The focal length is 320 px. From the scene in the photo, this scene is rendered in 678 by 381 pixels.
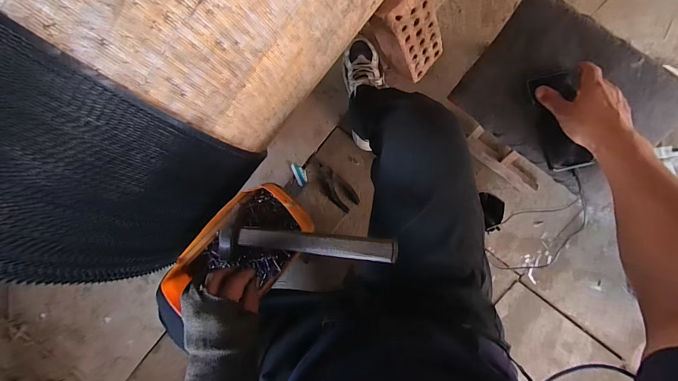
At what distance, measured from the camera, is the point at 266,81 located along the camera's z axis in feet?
1.31

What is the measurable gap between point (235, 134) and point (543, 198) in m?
0.73

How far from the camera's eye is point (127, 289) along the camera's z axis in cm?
93.6

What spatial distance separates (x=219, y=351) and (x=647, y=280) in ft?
1.51

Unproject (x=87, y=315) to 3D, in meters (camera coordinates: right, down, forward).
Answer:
(-0.755, 0.374, 0.970)

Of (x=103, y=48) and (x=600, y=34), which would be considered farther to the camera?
(x=600, y=34)

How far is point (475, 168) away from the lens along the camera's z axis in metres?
0.81

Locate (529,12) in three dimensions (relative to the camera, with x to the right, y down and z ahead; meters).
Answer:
(0.325, -0.305, 0.554)

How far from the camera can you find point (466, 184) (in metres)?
0.41

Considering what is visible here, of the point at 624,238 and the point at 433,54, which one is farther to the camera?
the point at 433,54

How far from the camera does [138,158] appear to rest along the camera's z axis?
1.104 ft

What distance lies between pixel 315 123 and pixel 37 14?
667 mm

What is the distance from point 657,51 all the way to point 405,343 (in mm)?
922

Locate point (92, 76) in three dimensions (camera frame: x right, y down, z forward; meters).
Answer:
(-0.213, -0.099, 0.278)

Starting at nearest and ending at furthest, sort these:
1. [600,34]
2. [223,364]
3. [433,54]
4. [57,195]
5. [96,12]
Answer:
1. [96,12]
2. [57,195]
3. [223,364]
4. [600,34]
5. [433,54]

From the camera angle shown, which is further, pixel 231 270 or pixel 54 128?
pixel 231 270

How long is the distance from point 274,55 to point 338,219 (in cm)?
53.8

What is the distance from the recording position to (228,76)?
35.5 centimetres

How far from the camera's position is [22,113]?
0.27 m

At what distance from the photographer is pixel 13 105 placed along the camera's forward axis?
262 mm

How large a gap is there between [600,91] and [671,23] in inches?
22.14

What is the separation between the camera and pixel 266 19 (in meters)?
0.34

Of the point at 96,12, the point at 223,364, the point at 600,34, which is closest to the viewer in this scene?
the point at 96,12
